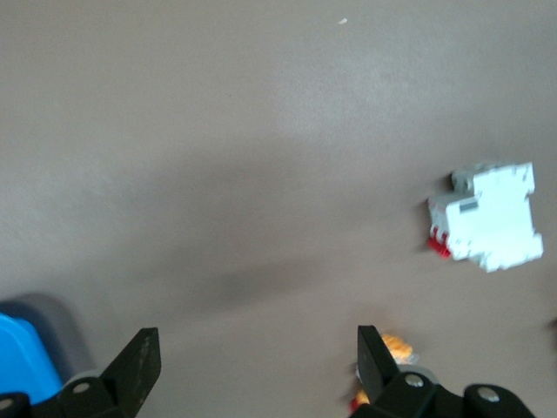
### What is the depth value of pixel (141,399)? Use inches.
5.1

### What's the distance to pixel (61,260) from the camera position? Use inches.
12.0

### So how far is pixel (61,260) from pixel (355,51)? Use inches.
12.3

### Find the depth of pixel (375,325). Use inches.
12.3

